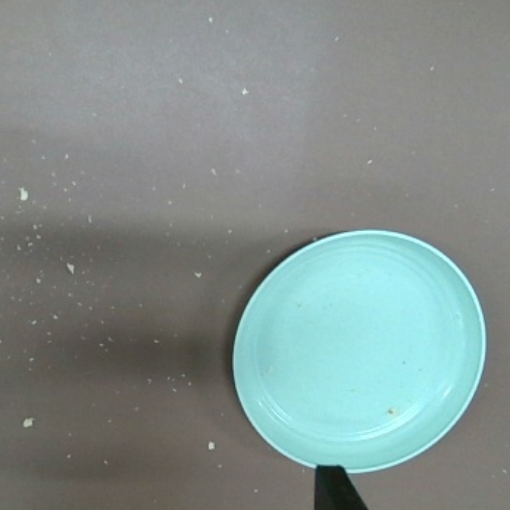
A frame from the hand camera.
If air were blown at the crumb-dotted blue plate at pixel 360,340 from the photo's middle outward, which way would the crumb-dotted blue plate at pixel 360,340 be pushed, left or right? Return JSON.
Answer: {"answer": "right"}
To group a napkin with the crumb-dotted blue plate at pixel 360,340, which side of the photo, left or right, should it be placed on? Return JSON.
Answer: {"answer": "right"}
